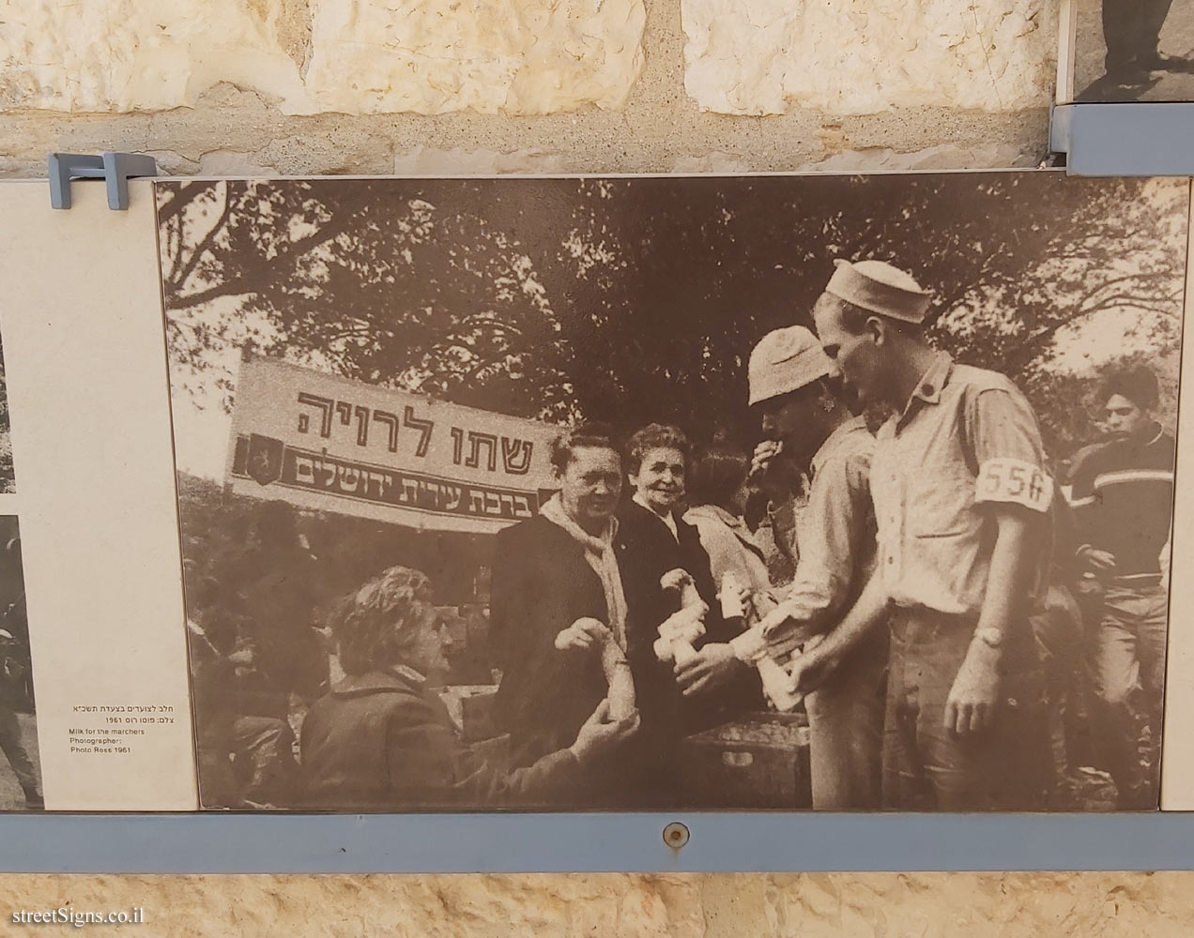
Under 70 inches from the camera, the spot at x=7, y=69?
yes
Under 20 inches from the camera, the framed sepia photograph at x=679, y=490?
no
Under 70 inches from the camera, the spot at x=227, y=496?
yes
Under 20 inches from the camera, the spot at x=757, y=550?
no
Under 21 inches from the camera, the spot at x=619, y=215?
no
I'm wondering how far the spot at x=757, y=550 is from the framed sepia photograph at x=679, y=490. In inches, please. A rough figure will do.
3
The spot at x=619, y=215 is how far from the spot at x=227, y=496, in inches? A rough figure will do.
15
